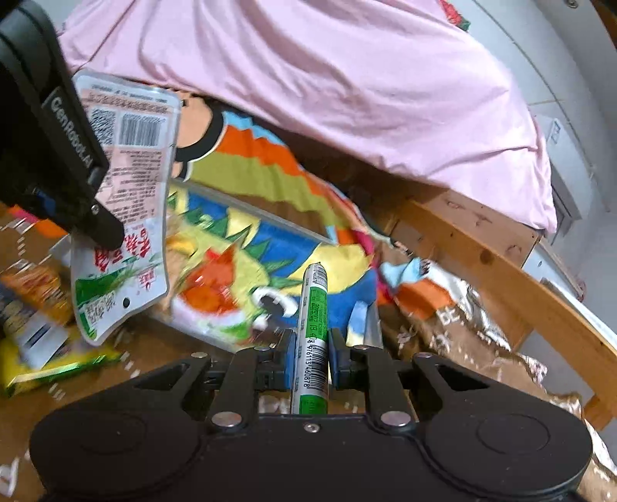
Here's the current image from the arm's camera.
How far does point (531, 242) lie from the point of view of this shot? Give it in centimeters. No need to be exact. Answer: About 37 centimeters.
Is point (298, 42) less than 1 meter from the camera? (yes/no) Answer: yes
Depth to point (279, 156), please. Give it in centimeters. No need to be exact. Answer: It's roughly 53 centimeters from the lens.
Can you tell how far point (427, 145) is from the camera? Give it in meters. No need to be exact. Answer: About 0.58 meters.
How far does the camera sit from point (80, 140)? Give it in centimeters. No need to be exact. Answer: It's about 7 centimeters away.
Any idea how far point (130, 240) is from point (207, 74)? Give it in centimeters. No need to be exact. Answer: It's about 57 centimeters.
